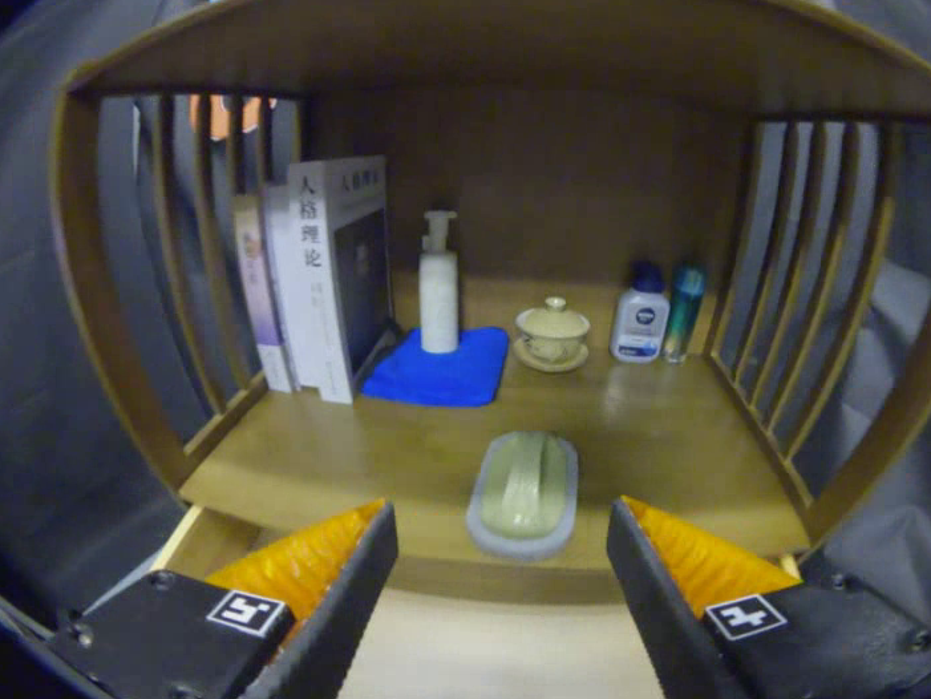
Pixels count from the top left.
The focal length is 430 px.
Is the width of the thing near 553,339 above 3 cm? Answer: yep
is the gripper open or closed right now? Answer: it's open
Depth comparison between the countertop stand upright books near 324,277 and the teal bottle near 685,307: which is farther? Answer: teal bottle
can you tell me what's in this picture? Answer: an open gripper faces a wooden shelf holding upright books, a white pump bottle on a blue cloth, a lidded tea bowl, two small bottles and a green-handled scrub brush or sponge.
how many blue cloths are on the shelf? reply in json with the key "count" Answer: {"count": 1}
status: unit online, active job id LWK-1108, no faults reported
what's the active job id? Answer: LWK-1108
